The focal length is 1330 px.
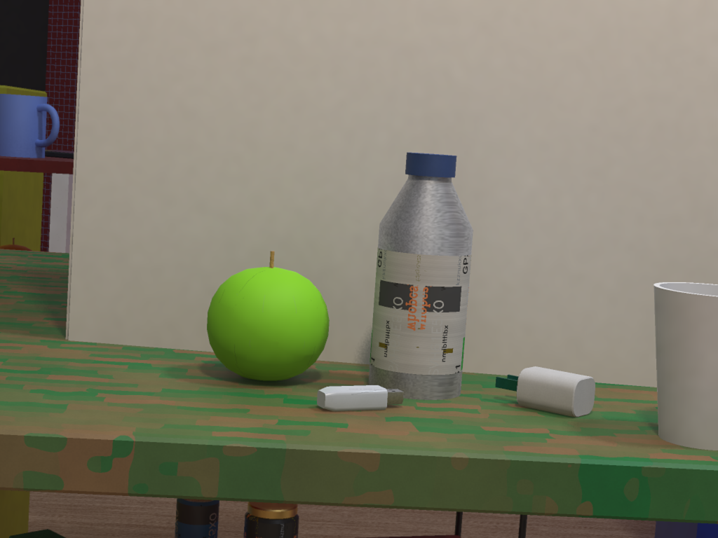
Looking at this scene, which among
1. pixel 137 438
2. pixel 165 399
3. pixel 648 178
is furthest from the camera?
pixel 648 178

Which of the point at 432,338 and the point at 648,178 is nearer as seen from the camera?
the point at 432,338

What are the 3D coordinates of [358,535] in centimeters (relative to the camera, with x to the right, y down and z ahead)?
(-0.1, 60.2, 299.5)

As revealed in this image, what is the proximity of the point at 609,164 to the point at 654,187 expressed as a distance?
0.107ft

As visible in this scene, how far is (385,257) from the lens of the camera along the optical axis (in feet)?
2.57

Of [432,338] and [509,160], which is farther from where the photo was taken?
[509,160]

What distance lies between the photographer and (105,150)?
886 mm

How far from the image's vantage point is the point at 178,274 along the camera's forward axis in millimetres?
890

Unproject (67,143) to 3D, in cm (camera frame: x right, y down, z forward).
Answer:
(-119.2, -51.5, 542.5)

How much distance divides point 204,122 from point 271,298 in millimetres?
164

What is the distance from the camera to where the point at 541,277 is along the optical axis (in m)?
0.87

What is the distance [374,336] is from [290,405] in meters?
0.08

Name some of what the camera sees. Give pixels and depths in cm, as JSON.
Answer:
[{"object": "plug", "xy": [552, 391], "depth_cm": 76.1}]

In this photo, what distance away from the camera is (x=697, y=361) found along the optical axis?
0.69 m

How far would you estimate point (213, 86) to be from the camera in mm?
876

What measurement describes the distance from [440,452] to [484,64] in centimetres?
30.8

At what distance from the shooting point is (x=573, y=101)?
2.822ft

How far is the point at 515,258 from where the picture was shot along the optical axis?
2.864ft
